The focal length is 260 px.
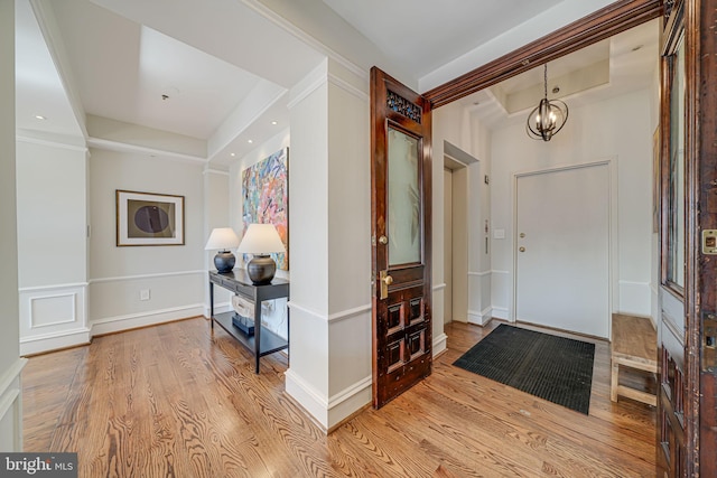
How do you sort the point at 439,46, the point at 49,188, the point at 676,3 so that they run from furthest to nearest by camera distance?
1. the point at 49,188
2. the point at 439,46
3. the point at 676,3

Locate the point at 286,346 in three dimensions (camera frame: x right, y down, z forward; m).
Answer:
(-0.72, 1.07, 2.61)

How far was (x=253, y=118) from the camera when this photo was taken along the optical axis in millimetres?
2676

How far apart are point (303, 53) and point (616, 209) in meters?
3.47

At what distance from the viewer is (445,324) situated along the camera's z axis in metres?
3.53

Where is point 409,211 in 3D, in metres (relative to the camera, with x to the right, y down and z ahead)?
(0.41, -0.22, 2.10)

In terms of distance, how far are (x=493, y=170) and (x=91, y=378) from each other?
4978 millimetres

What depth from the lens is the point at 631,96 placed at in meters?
2.72

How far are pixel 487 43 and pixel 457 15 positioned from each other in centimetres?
34

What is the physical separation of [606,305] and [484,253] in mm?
1351

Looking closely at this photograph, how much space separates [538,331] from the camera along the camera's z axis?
3207 mm

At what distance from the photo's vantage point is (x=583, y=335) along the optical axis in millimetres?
3066

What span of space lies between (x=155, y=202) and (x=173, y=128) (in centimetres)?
104

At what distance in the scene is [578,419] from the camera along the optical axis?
1709mm

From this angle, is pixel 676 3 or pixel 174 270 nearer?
pixel 676 3

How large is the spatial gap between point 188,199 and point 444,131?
3.69 metres

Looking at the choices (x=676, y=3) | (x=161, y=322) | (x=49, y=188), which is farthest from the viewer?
(x=161, y=322)

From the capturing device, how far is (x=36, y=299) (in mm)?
2771

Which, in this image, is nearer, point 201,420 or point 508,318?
point 201,420

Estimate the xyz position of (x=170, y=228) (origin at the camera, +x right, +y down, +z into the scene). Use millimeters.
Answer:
(-2714, -146, 3807)

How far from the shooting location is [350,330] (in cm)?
179

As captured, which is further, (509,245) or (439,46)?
(509,245)

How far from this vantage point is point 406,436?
1588 millimetres
